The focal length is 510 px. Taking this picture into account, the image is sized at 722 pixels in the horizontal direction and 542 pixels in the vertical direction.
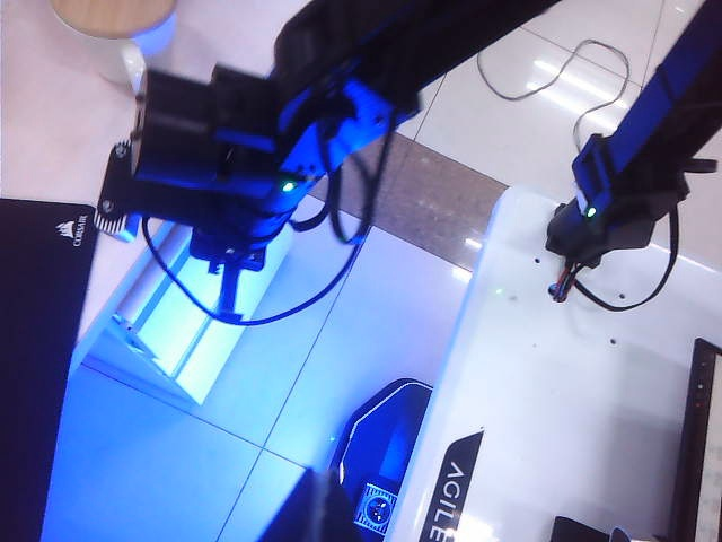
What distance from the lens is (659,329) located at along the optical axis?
51.4cm

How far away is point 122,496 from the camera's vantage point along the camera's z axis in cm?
101.9

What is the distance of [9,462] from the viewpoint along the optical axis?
1.220ft

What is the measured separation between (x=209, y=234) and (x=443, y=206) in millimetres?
1073

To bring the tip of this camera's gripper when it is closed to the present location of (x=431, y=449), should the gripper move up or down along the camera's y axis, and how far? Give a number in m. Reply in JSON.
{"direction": "down", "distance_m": 0.111}

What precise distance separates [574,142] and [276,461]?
124.1 cm

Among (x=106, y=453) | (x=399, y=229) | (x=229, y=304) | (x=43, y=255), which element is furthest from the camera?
(x=399, y=229)

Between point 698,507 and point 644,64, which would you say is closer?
point 698,507

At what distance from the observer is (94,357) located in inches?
43.03

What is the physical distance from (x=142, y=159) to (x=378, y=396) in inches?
37.05

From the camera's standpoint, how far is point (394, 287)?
128.5 cm

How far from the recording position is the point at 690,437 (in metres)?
0.42

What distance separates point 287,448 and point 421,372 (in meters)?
0.35

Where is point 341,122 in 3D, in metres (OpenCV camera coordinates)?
(-0.015, -0.076, 0.261)

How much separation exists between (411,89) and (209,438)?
1.01 metres

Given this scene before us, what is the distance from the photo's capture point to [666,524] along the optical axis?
44.5 cm

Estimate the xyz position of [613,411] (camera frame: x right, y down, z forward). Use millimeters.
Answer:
(223, 128, 473)

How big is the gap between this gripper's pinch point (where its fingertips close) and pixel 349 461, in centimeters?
101.2

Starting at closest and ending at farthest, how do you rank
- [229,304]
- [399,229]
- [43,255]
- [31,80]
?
[229,304], [43,255], [31,80], [399,229]

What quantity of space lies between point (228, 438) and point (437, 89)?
1125mm

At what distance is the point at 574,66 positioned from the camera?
1.69m

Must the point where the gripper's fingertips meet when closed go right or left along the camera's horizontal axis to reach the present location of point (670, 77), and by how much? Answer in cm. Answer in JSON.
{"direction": "right", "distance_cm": 19.2}

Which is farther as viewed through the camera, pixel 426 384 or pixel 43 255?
pixel 426 384

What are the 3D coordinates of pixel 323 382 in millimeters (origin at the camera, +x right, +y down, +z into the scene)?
(-108, 251, 1171)

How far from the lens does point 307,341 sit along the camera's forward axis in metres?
1.20

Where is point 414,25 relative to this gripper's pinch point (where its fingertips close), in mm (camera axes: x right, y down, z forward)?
(29, -147, 132)
